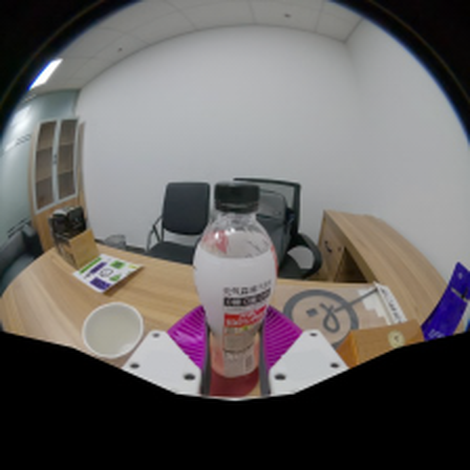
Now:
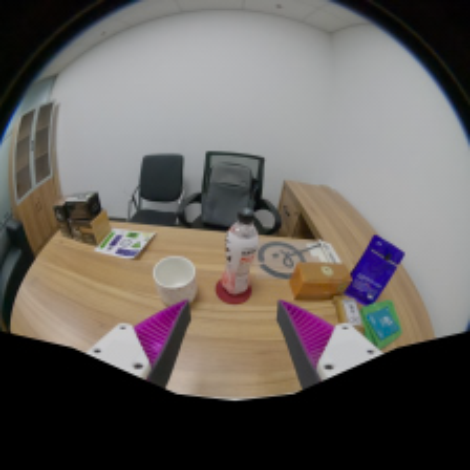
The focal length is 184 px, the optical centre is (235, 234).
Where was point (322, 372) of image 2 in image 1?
on the gripper
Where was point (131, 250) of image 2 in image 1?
[106, 282]
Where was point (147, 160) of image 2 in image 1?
[171, 188]
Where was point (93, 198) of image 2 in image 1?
[74, 212]
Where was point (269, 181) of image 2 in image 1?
[307, 214]
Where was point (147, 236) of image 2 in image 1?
[132, 268]
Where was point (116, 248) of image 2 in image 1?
[93, 277]
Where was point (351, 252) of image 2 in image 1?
[413, 297]
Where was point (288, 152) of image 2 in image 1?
[327, 179]
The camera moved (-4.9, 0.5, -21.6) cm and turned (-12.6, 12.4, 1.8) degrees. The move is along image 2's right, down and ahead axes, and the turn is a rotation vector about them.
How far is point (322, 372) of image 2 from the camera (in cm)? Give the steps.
Same point in image 1: it moves with the camera, so can't triangulate
Depth ≈ 5.7 cm
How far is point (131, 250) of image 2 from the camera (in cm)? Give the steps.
Same point in image 1: (106, 282)
Lens distortion: too large to triangulate
Depth ≈ 50.8 cm
